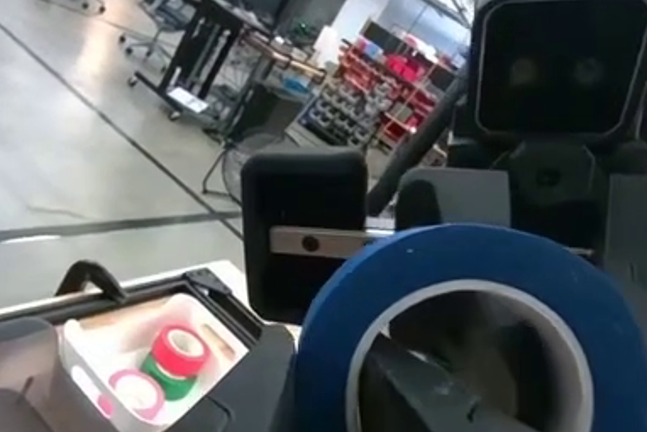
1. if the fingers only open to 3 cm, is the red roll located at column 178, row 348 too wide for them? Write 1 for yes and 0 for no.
1
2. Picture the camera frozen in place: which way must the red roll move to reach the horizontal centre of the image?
Right
